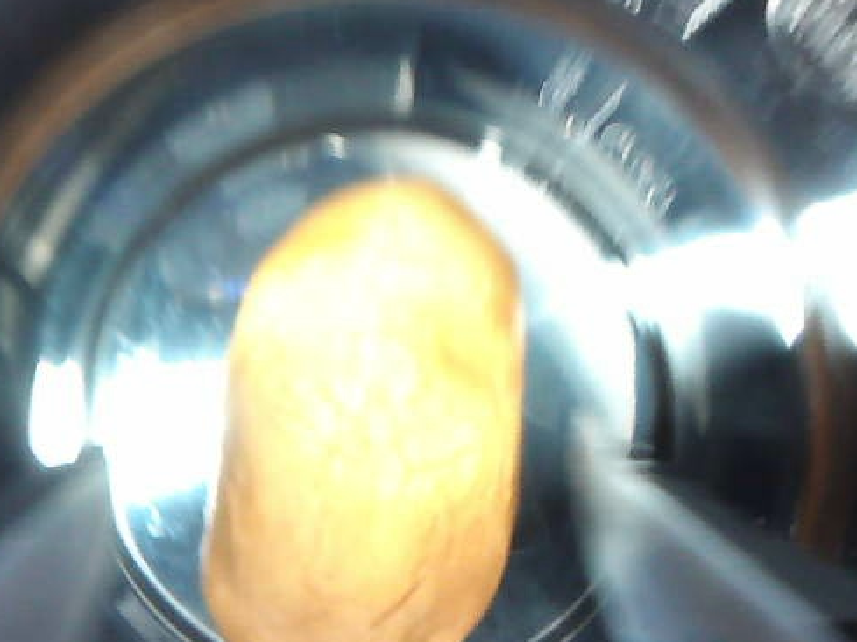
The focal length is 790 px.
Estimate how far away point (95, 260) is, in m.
0.18
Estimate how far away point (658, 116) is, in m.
0.17
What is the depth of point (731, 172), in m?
0.16
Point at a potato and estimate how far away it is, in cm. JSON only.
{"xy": [363, 513], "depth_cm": 9.8}
